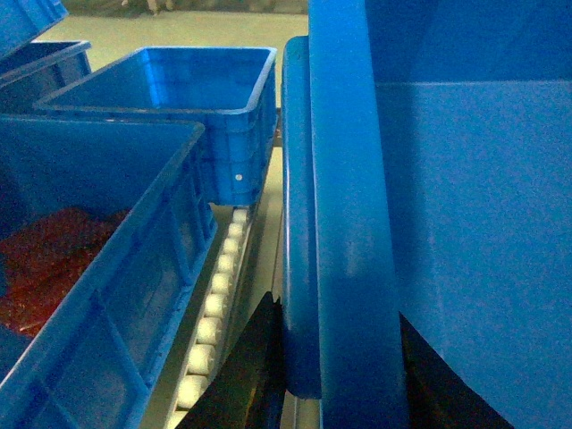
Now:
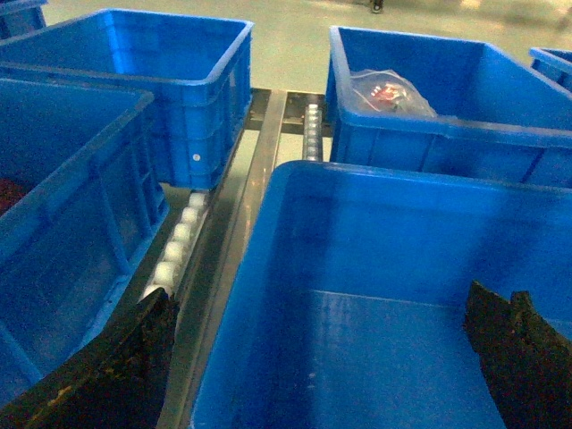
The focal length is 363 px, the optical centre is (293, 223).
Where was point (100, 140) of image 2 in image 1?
[169, 170]
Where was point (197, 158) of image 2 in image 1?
[240, 178]
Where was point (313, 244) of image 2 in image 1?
hidden
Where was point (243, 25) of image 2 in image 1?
[267, 51]
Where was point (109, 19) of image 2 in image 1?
[145, 56]
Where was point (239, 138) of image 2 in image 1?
[269, 156]
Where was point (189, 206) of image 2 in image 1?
[234, 221]
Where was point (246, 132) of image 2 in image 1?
[274, 150]
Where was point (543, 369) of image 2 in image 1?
on the gripper
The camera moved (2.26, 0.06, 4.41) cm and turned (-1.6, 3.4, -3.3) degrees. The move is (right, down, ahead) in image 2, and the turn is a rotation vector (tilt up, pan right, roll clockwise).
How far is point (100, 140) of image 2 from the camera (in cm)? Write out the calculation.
Match in image 1: (169, 170)
Lens distortion: small
Corrected for the turn = (169, 170) rotated by (1.6, -3.4, 3.3) degrees = (147, 150)
Shift in x = 147 - 100 = 47 px
Pixels from centre = 147 - 293 = -146 px
Depth = (focal length × move right - pixels from centre × move ahead) / shift = (363 × 2.26 - (-146) × 4.41) / 47 = (820.38 - (-643.86)) / 47 = 1464.24 / 47 = 31.2 cm
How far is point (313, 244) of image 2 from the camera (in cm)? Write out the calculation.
Match in image 1: hidden, so can't triangulate
Estimated depth ≈ 35.8 cm
